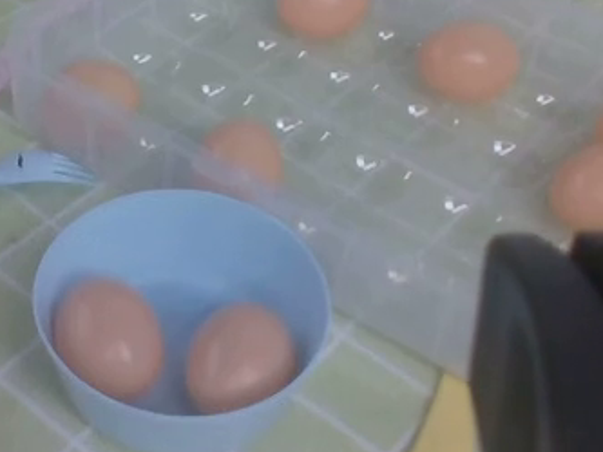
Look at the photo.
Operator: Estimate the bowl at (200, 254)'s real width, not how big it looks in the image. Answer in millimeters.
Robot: 116 mm.
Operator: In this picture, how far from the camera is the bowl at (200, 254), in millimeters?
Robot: 498 mm.
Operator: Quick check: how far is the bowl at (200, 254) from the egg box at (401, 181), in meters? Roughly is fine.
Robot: 0.12 m.
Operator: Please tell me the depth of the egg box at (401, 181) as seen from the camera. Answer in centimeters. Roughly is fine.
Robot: 56 cm.
